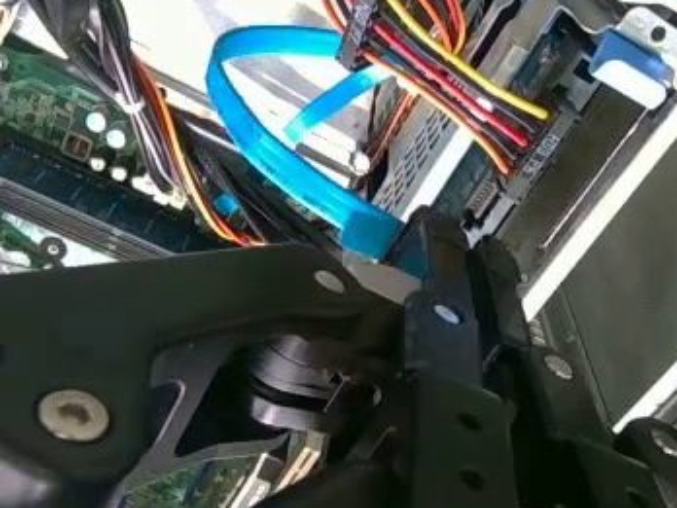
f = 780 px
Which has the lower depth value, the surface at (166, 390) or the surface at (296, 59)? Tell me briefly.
I'd say the surface at (166, 390).
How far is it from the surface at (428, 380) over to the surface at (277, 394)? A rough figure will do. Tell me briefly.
The distance is about 24 mm.
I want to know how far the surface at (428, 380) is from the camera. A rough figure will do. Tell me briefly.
I'd say 94 mm.
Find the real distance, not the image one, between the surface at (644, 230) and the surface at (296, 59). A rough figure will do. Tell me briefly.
roughly 156 mm
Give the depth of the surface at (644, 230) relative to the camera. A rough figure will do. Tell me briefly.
279 mm or so.
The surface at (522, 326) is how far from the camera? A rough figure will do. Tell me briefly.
Somewhere near 131 mm.
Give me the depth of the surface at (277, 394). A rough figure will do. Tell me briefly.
107 mm, roughly.
